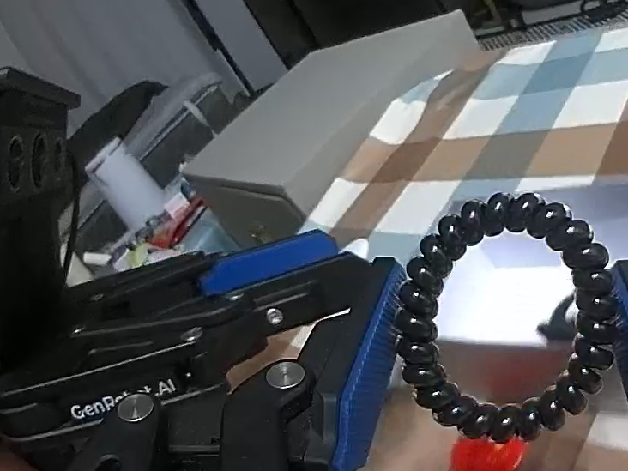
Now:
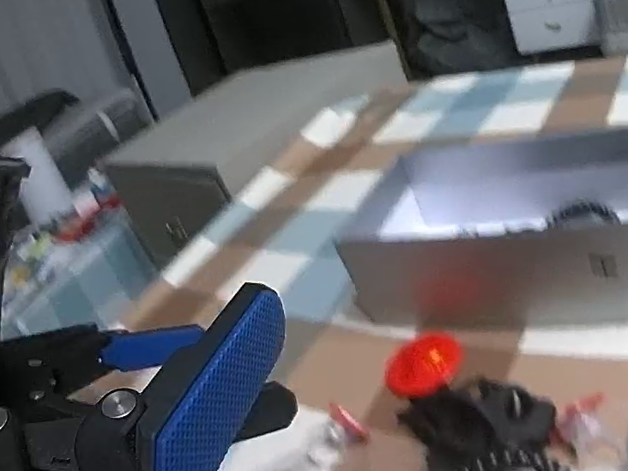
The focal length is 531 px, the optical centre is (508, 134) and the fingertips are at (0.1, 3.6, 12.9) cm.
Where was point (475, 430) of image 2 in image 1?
out of view
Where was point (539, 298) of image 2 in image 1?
[608, 391]
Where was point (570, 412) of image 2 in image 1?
out of view
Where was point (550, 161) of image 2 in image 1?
[624, 203]
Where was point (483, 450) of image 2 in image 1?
out of view
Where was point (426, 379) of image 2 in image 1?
out of view
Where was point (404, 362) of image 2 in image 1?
[469, 448]
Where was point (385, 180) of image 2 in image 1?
[454, 205]
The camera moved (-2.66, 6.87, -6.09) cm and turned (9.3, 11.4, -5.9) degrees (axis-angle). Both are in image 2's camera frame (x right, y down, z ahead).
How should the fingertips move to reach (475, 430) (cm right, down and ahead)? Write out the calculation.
In image 1: out of view, so can't triangulate
Estimated depth ≈ 17.3 cm
Right of the camera ≈ -1.2 cm
Down from the camera ≈ 10.9 cm
From the fingertips = (right, down, depth) - fingertips = (-1.2, 10.9, 17.3) - (0.1, 3.6, 12.9) = (-1.3, 7.3, 4.4) cm
Between the fingers? no
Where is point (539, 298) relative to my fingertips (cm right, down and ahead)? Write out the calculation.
In image 1: (608, 391)
Lens distortion: too large to triangulate
Estimated depth ≈ 25.4 cm
Right of the camera ≈ 1.5 cm
Down from the camera ≈ 8.1 cm
From the fingertips = (right, down, depth) - fingertips = (1.5, 8.1, 25.4) - (0.1, 3.6, 12.9) = (1.4, 4.5, 12.5) cm
Between the fingers? no
